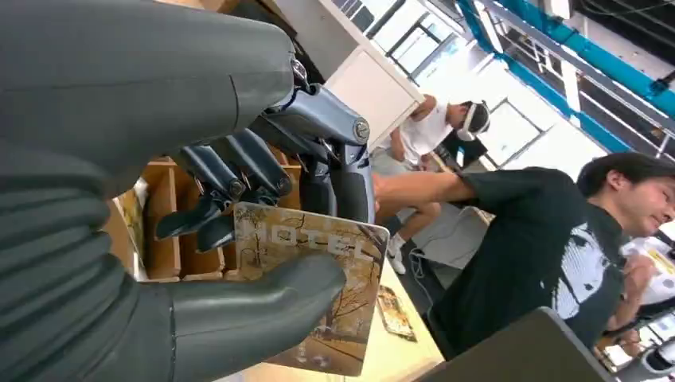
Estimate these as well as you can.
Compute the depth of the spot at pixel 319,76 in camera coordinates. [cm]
~73.8 cm
